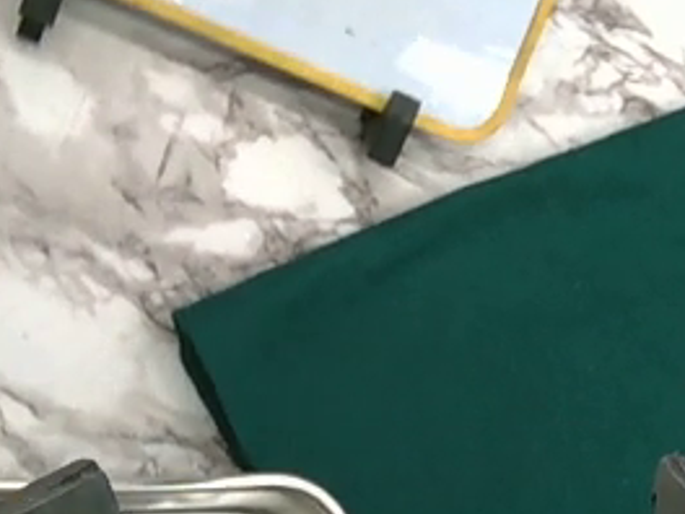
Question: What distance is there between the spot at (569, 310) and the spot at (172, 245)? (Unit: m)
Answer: 0.186m or so.

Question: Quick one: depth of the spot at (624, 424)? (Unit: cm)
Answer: Roughly 46.4cm.

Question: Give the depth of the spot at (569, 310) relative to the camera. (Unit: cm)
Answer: About 47.4cm.

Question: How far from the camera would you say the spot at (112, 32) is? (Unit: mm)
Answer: I'd say 440mm.

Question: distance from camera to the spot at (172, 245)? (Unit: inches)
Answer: Roughly 16.4in from the viewpoint.

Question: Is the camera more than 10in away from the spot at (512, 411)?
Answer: Yes.

